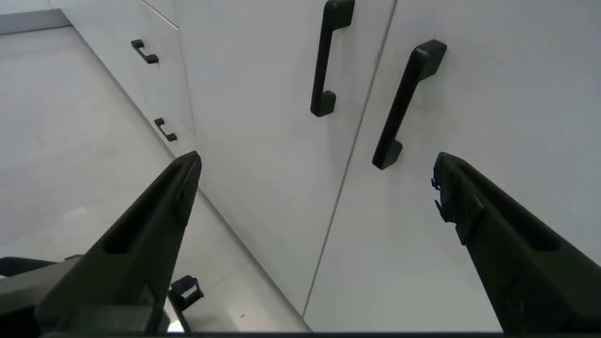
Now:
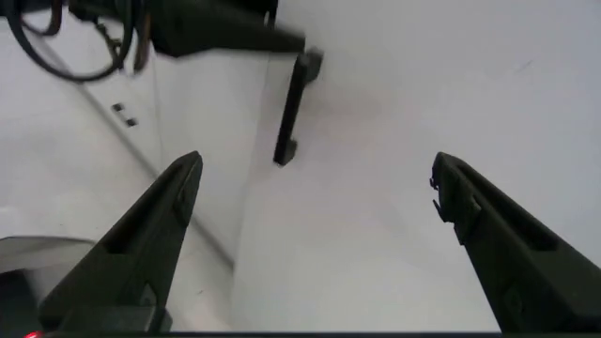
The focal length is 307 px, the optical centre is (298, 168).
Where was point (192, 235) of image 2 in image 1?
[234, 250]
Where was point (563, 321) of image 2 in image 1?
on the gripper
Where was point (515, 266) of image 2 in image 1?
on the gripper
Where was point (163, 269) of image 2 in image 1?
on the gripper
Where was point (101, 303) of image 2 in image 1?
on the gripper
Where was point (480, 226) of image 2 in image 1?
on the gripper
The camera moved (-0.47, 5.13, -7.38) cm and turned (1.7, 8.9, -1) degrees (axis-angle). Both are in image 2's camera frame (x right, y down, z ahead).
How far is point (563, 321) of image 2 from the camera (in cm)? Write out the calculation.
In image 1: it moves with the camera, so can't triangulate
Depth ≈ 6.2 cm
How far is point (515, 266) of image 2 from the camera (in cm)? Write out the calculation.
In image 1: it moves with the camera, so can't triangulate
Depth ≈ 7.6 cm
